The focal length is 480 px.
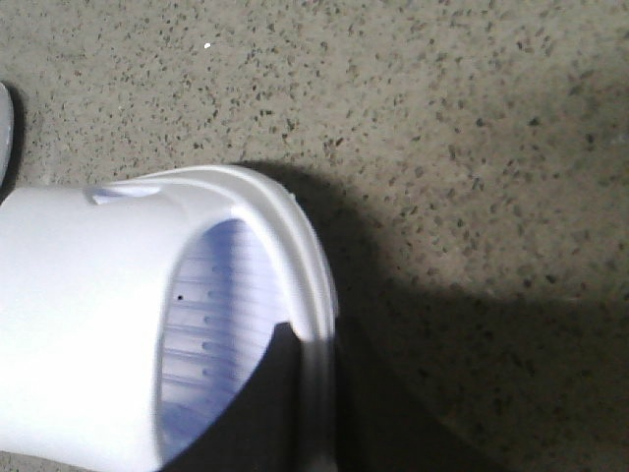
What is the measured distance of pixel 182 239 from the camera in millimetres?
123

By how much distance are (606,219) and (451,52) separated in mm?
63

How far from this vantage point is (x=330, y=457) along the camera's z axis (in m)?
0.099

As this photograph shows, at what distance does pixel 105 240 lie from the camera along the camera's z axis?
0.425 ft

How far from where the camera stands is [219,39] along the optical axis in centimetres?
19.5

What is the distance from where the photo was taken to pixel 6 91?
0.260 m

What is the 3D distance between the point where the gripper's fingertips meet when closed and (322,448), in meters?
0.023

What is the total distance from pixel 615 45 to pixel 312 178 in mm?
92

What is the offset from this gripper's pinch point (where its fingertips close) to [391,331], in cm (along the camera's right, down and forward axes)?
(2.1, 0.0, 2.6)

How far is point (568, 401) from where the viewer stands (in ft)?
0.384

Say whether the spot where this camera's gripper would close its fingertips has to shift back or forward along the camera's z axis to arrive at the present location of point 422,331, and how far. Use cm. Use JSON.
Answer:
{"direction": "forward", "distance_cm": 2.1}

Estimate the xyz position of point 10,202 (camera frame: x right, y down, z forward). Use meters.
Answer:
(-0.093, -0.007, 0.147)

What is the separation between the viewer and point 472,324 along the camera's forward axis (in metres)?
0.131

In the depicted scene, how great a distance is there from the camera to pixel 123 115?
0.734 ft

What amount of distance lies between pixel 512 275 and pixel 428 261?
0.91 inches

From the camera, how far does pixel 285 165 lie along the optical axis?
0.171 meters

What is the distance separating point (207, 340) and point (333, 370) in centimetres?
6.6

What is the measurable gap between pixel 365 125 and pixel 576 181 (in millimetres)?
64

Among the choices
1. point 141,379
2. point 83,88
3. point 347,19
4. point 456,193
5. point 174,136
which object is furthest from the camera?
point 83,88

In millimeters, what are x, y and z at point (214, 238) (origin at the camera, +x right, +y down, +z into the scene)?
(-32, 4, 147)

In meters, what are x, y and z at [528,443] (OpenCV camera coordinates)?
(0.052, 0.054, 0.121)

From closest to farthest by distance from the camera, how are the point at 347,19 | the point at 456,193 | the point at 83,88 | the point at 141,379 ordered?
the point at 141,379 → the point at 456,193 → the point at 347,19 → the point at 83,88

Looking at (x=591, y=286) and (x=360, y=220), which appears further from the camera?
(x=360, y=220)

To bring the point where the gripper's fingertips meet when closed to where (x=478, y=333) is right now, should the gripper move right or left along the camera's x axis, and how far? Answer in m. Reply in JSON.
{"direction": "right", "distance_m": 0.042}

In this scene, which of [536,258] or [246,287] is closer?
[536,258]

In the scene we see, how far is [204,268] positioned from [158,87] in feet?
0.337

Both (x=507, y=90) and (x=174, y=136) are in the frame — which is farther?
(x=174, y=136)
